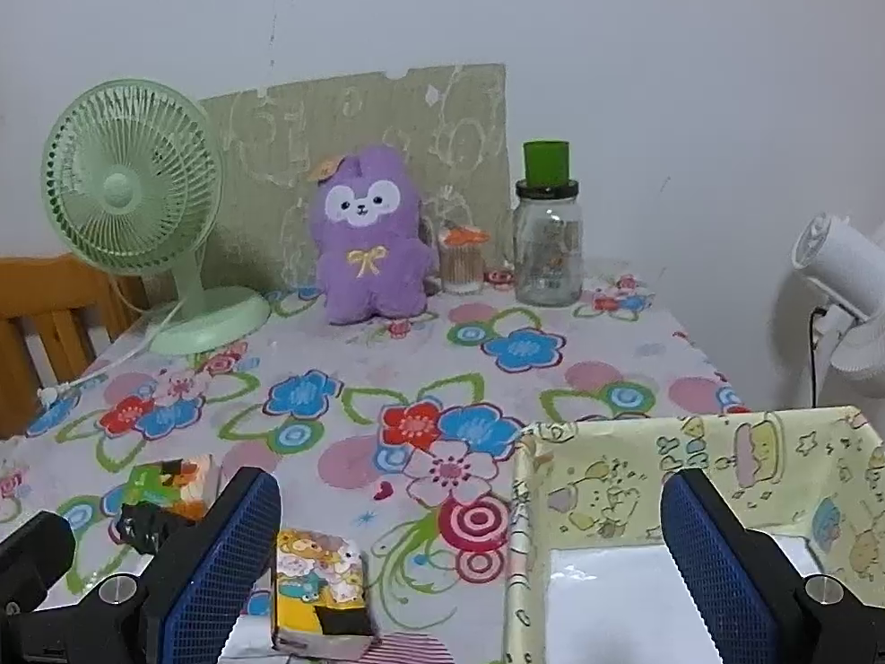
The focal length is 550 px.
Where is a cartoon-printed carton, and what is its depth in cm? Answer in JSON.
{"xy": [316, 616], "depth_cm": 24.3}
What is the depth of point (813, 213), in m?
0.75
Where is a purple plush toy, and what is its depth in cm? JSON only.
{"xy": [376, 260], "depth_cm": 61.8}
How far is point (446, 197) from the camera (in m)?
0.73
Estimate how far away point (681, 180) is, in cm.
73.0
